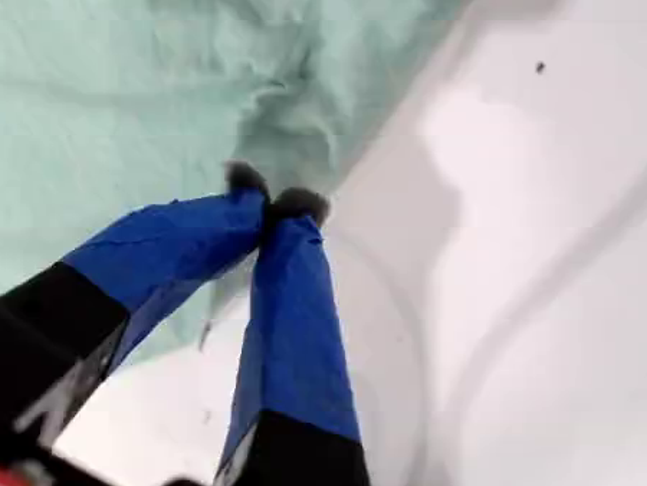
Comparing the spot at pixel (x=509, y=394) with the spot at pixel (x=217, y=332), the nearer to the camera is the spot at pixel (x=509, y=394).
The z-distance from the camera to the spot at pixel (x=342, y=121) is 23.4 cm.
In camera coordinates, the spot at pixel (x=493, y=141) has a depth of 22.7 cm.
The distance separating the spot at pixel (x=597, y=456) and the spot at pixel (x=639, y=354) is roughly 3.7 cm.
Measured from the camera, the spot at pixel (x=363, y=334) is 25.1 cm away.
The camera sees the spot at pixel (x=597, y=456) at a depth of 23.5 cm.
